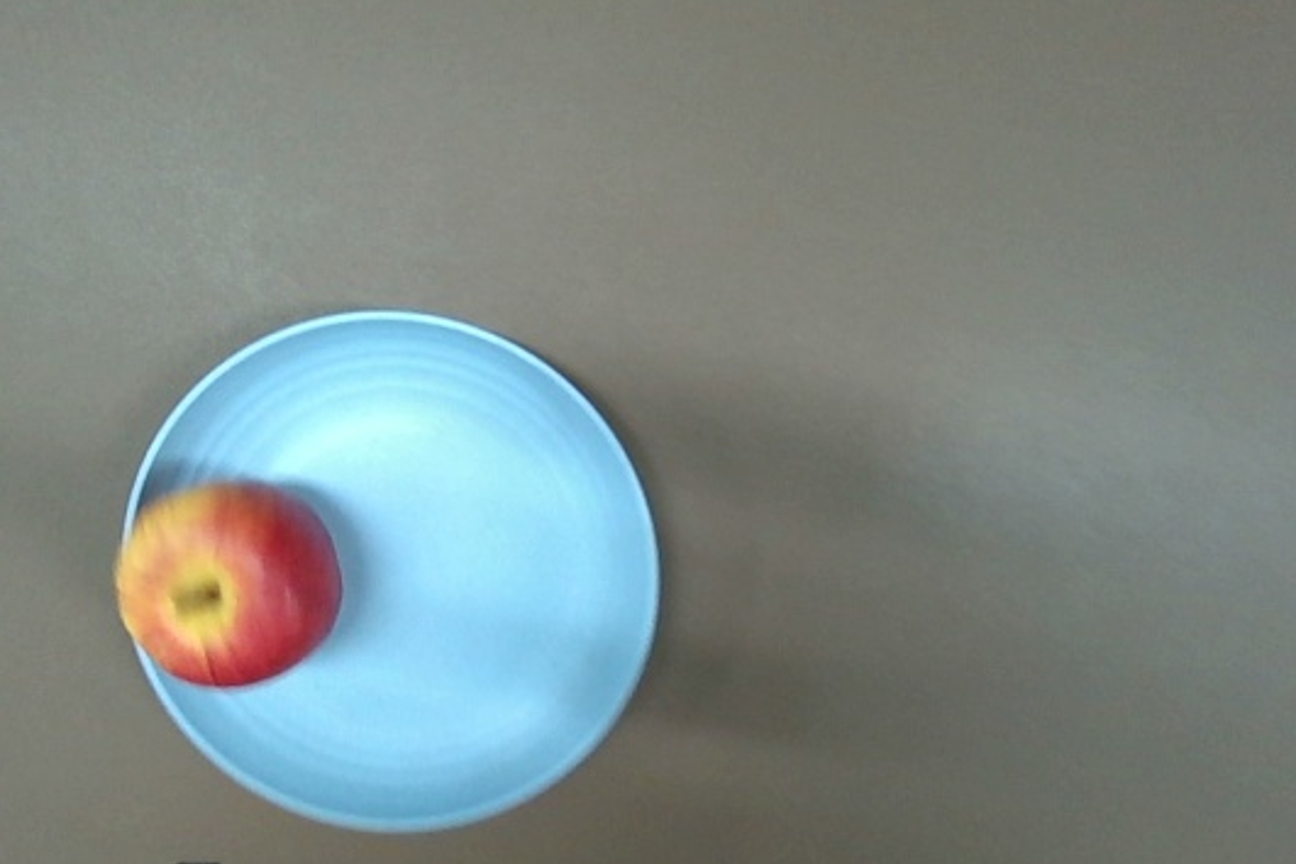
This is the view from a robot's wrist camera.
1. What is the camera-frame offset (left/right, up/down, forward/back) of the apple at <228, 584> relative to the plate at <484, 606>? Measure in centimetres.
8.3 left, 1.0 up, 5.2 back
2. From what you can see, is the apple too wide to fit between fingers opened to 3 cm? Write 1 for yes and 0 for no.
1
